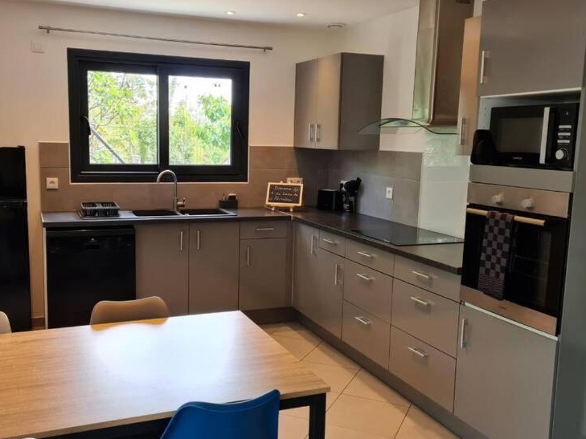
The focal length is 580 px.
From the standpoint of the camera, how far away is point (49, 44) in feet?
14.4

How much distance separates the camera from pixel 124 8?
4463 mm

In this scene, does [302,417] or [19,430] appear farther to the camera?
[302,417]

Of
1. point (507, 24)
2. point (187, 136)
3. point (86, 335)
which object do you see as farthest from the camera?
point (187, 136)

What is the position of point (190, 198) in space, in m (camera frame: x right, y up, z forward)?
(-0.89, 0.18, 4.95)

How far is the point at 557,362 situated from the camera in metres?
2.39

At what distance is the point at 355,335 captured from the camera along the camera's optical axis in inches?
153

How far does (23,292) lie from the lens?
4085mm

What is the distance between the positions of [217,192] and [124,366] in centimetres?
325

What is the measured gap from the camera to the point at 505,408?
2.65 meters

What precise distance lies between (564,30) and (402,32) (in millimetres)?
2122

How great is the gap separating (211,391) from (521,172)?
1.65m

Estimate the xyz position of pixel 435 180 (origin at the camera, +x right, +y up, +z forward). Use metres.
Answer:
(0.97, 0.27, 4.00)

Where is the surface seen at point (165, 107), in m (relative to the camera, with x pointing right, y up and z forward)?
(-1.07, 0.95, 4.83)

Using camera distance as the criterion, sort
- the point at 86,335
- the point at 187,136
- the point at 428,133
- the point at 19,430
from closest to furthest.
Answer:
1. the point at 19,430
2. the point at 86,335
3. the point at 428,133
4. the point at 187,136

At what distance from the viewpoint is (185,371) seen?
6.06 ft

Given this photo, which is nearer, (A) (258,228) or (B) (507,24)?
(B) (507,24)

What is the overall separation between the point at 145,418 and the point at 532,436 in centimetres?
177

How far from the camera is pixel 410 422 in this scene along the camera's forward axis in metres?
3.21

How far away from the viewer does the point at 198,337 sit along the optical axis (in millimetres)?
2184

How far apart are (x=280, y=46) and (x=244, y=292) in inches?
86.7

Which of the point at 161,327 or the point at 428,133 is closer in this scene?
the point at 161,327

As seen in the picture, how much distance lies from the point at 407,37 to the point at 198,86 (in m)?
1.79
